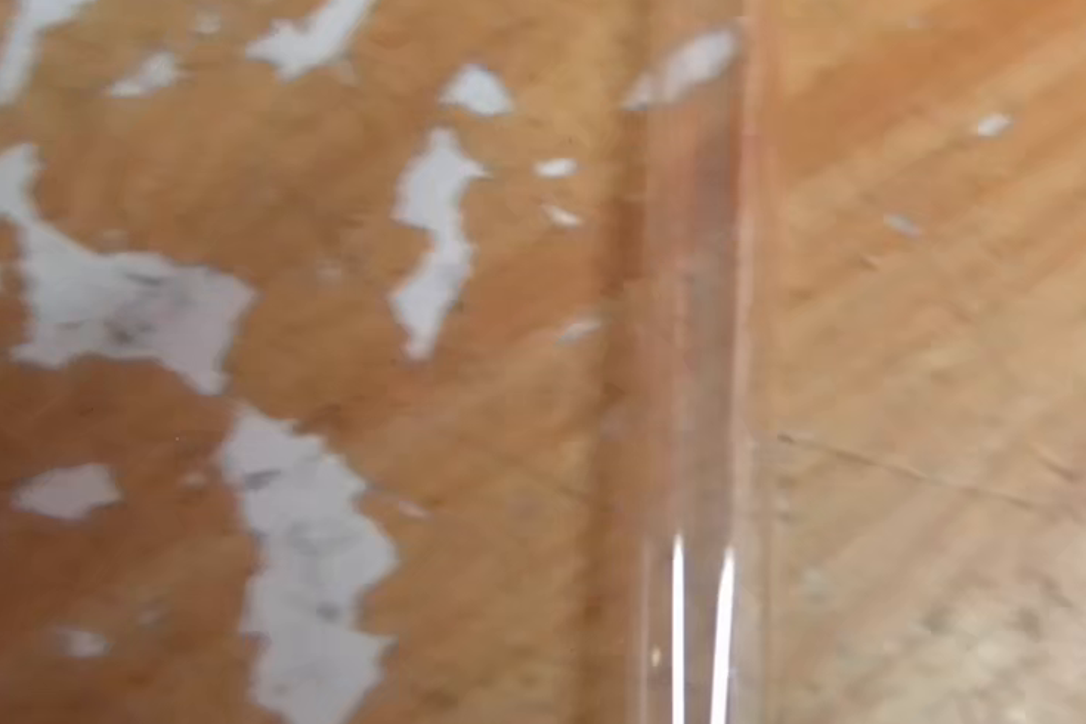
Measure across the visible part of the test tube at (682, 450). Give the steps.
Real size ≈ 1.3 cm
Edge pixels: (632, 450), (758, 452)
Apparent size = √((758 - 632)² + (452 - 450)²) = 126 px
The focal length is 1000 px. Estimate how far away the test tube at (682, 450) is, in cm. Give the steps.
Distance from the camera = focal length × real size / apparent size = 1000 × 1.3 / 126 = 10.3 cm
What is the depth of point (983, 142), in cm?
11.2
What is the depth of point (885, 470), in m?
0.11
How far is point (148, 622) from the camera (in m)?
0.10
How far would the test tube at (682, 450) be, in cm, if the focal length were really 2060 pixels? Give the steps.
Distance from the camera = focal length × real size / apparent size = 2060 × 1.3 / 126 = 21.3 cm
